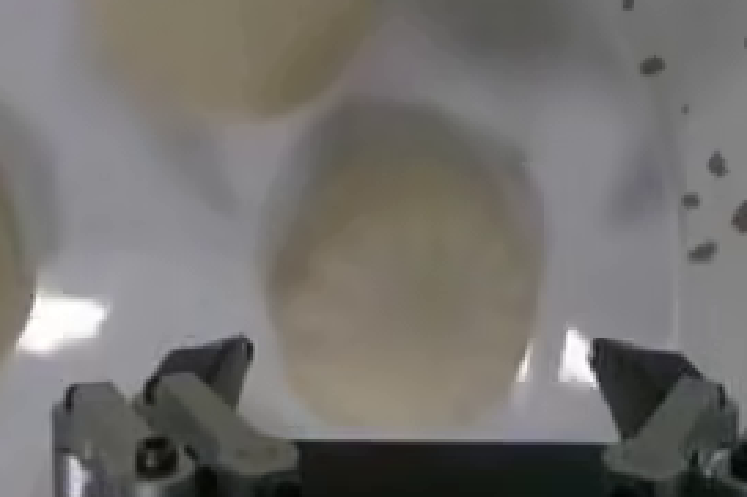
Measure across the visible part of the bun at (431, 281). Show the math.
Real size ≈ 8.4 cm
Edges: (270, 281), (536, 281)
Size in the image = 536 − 270 = 266 px
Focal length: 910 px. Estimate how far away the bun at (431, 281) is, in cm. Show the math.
Distance from the camera = focal length × real size ÷ size in the image = 910 × 8.4 ÷ 266 = 28.7 cm
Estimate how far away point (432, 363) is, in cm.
28.4
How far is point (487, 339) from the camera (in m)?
0.287
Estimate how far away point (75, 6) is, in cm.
26.2
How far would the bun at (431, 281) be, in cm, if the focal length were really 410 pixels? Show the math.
Distance from the camera = focal length × real size ÷ size in the image = 410 × 8.4 ÷ 266 = 12.9 cm
